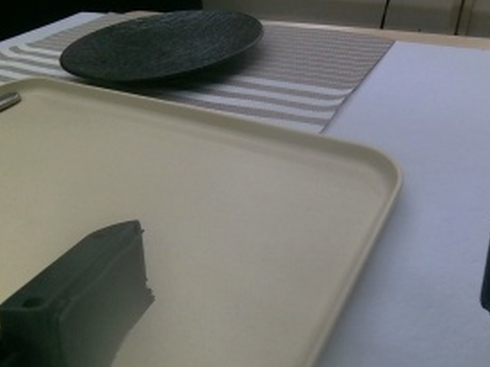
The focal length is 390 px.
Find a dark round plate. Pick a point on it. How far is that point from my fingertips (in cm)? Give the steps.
Where the fingertips would meet: at (307, 234), depth: about 11.2 cm
Dark round plate: at (161, 47), depth: about 42.2 cm
Ahead = object depth - fingertip depth = 42.2 - 11.2 = 31.0 cm
Right of the fingertips: about -13.6 cm
Down from the fingertips: about -18.6 cm
Straight-line distance = sqrt(ahead^2 + right^2 + down^2) = sqrt(31.0^2 + (-13.6)^2 + (-18.6)^2) = 38.6 cm
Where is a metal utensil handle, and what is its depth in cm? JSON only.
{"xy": [9, 100], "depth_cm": 34.6}
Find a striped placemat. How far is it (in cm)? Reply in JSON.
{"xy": [284, 84], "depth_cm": 33.7}
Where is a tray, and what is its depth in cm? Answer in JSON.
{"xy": [257, 198], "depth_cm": 22.3}
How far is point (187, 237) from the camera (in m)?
0.20
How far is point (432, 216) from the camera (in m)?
0.21
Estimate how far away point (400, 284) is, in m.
0.18
